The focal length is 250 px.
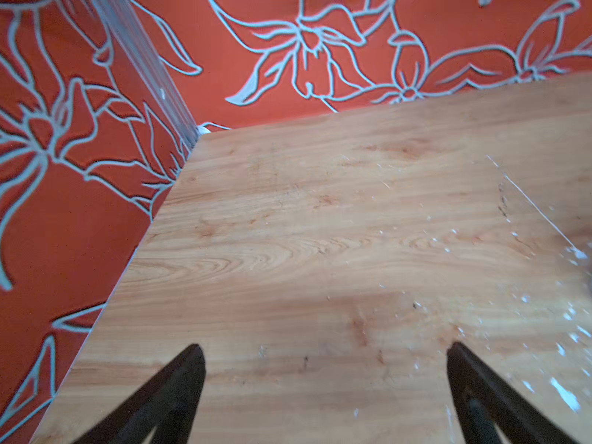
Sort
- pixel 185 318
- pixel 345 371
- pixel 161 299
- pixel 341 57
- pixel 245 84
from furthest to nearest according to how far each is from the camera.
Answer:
pixel 245 84 > pixel 341 57 > pixel 161 299 > pixel 185 318 > pixel 345 371

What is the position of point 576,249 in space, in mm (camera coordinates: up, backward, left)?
(-28, -234, -301)

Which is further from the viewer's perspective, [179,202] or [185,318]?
[179,202]

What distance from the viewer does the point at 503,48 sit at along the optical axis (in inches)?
16.56

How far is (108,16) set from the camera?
45.2 cm

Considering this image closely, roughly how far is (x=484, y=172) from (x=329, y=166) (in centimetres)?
23.2

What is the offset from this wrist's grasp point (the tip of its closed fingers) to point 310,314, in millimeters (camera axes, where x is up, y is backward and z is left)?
(-46, -178, -8)

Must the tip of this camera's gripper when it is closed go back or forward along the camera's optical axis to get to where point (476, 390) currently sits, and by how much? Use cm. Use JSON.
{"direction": "back", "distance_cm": 2.3}

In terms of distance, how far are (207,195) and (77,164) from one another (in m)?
0.174

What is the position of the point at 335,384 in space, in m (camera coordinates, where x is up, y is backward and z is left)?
(-0.138, -0.228, -0.037)

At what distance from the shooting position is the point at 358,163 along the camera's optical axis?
0.403 metres

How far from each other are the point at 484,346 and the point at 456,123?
0.351m

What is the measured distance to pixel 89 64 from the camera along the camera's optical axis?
420 mm

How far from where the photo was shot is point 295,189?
40.4 cm

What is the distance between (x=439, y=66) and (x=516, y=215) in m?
0.339

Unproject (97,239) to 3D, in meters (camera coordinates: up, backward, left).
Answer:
(-0.024, -0.411, 0.293)

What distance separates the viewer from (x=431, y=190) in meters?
0.331

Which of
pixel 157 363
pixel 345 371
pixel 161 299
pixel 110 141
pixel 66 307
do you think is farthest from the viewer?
pixel 110 141

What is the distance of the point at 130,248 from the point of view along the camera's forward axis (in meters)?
0.462

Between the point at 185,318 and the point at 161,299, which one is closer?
the point at 185,318

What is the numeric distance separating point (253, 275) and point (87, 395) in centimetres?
19.4

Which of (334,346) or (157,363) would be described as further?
(157,363)

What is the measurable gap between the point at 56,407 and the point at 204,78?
1.713 ft

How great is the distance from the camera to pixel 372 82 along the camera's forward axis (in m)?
0.497

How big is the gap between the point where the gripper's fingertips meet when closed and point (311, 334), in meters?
0.177

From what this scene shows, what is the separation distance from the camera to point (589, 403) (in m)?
0.170

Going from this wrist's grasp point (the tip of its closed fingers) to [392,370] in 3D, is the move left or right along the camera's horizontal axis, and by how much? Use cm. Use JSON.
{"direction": "right", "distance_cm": 7.8}
